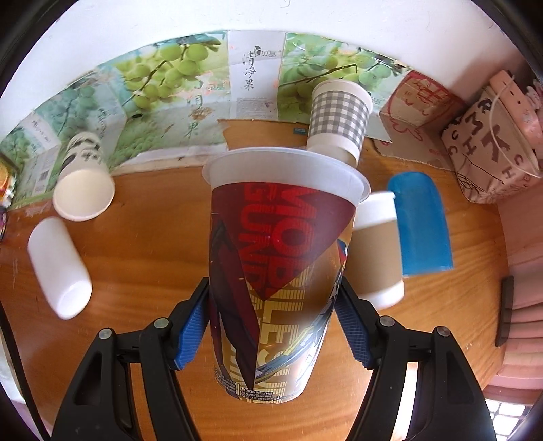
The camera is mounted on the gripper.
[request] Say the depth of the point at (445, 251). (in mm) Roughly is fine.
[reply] 141 millimetres
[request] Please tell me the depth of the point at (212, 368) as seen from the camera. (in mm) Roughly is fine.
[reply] 151 millimetres
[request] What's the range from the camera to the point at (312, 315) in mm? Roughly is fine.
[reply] 78 millimetres
